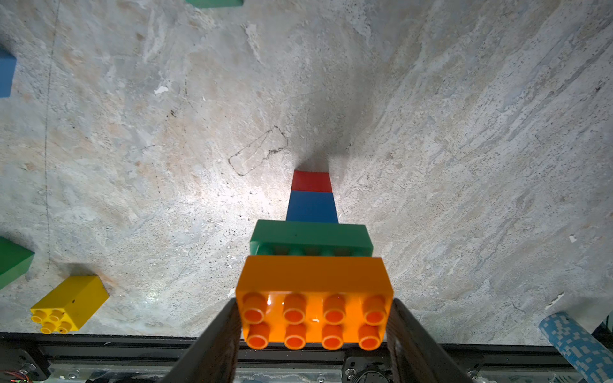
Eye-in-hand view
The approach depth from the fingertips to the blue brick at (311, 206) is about 6.4 cm.
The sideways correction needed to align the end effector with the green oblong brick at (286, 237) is 1.4 cm to the left.
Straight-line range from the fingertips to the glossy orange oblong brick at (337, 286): 1.9 cm.
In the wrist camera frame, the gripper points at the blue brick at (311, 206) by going up.
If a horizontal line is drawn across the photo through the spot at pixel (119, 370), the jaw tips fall above it.
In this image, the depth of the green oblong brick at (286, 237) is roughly 11.2 cm.
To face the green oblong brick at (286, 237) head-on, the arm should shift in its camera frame up.
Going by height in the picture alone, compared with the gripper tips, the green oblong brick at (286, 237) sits higher.
